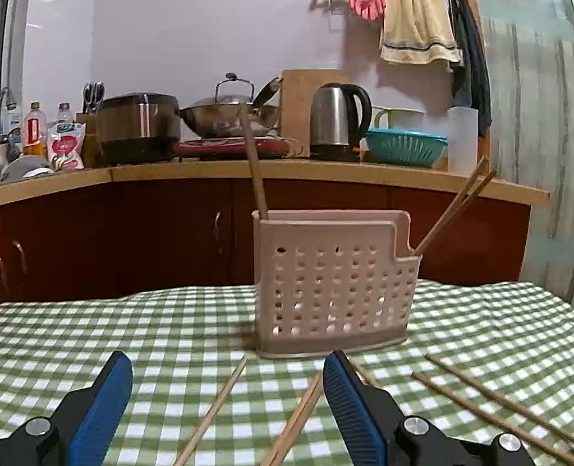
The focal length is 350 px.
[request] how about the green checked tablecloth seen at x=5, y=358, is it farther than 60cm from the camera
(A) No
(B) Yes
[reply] A
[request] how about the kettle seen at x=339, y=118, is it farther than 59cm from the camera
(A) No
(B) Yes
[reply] B
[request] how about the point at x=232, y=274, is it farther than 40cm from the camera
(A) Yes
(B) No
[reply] A
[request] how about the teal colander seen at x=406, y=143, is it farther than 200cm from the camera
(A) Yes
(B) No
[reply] B
